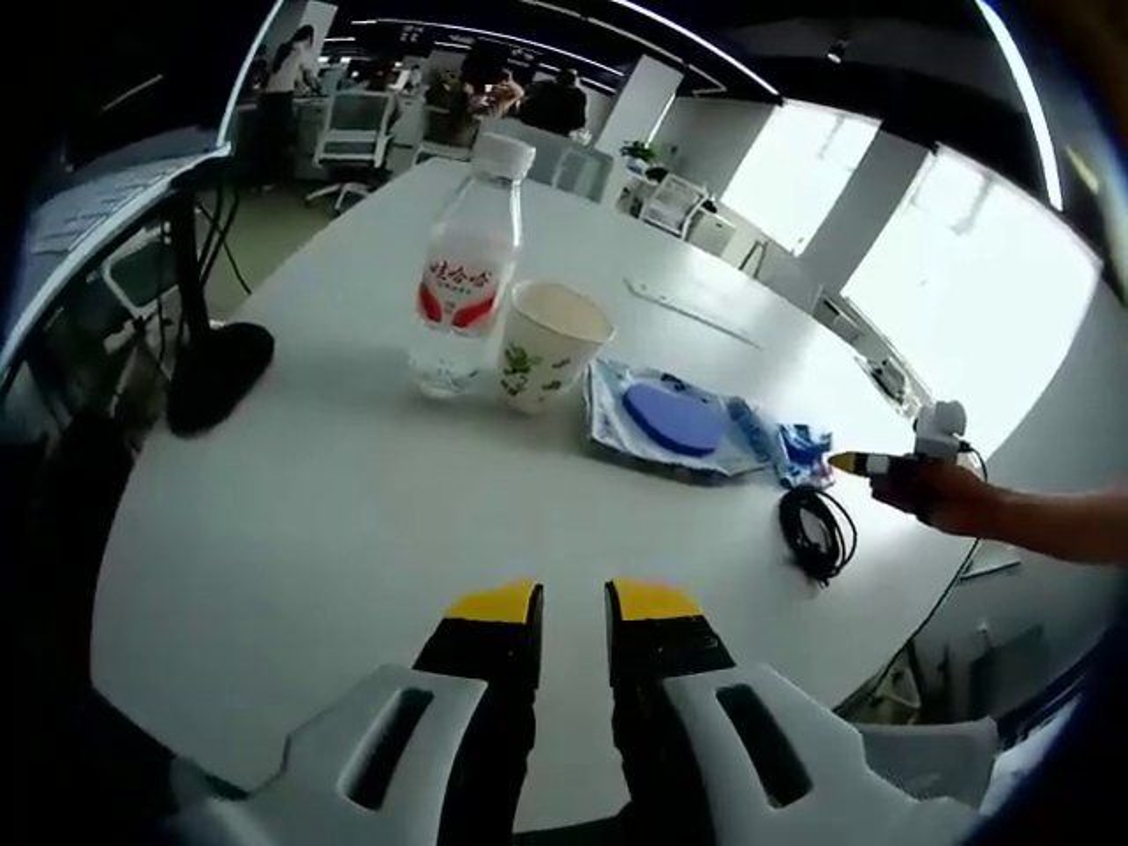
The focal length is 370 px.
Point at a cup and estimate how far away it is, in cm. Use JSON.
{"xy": [554, 333], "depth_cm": 21.8}
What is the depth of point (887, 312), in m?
1.967
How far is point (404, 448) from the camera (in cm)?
21.4
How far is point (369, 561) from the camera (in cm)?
16.0
